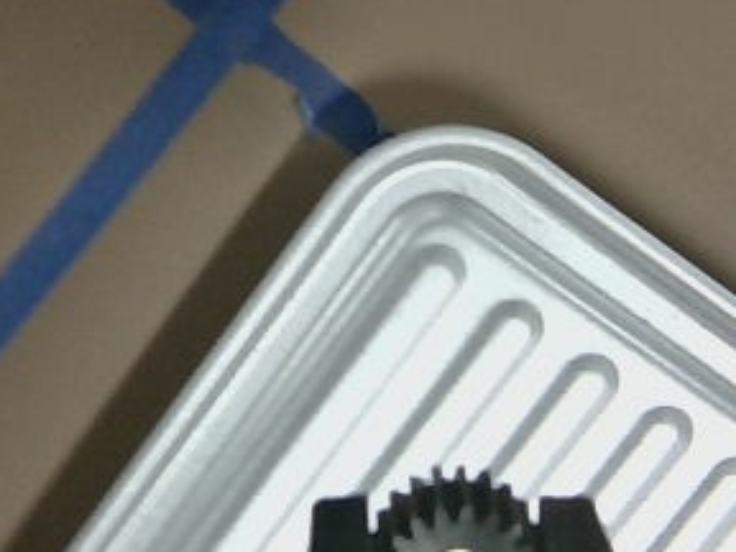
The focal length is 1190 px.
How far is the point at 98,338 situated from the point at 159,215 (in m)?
0.03

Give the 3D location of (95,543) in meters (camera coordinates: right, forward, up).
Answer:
(-0.055, 0.246, -0.053)

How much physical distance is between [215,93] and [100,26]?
0.082ft

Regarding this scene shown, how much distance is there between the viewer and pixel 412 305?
0.24 m

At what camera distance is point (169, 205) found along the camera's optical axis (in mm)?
234

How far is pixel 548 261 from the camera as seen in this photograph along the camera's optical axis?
0.24m

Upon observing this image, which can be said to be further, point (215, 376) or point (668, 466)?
point (668, 466)

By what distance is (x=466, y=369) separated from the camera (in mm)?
248

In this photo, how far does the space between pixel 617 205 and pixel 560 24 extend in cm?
3.9

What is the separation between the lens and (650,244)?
0.23 m

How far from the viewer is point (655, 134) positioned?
0.784ft

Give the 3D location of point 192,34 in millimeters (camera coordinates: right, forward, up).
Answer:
(-34, 225, 46)

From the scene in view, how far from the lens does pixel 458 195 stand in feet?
0.77

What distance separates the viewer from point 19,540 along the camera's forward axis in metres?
0.25

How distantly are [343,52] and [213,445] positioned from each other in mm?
85

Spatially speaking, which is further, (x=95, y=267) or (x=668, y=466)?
(x=668, y=466)

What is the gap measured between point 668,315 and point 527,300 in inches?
1.17

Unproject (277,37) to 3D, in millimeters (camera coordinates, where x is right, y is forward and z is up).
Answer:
(-18, 226, 46)

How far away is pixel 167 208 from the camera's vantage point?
23.4 centimetres

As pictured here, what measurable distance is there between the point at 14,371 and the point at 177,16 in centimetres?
7.8

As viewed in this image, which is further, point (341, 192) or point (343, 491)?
point (343, 491)
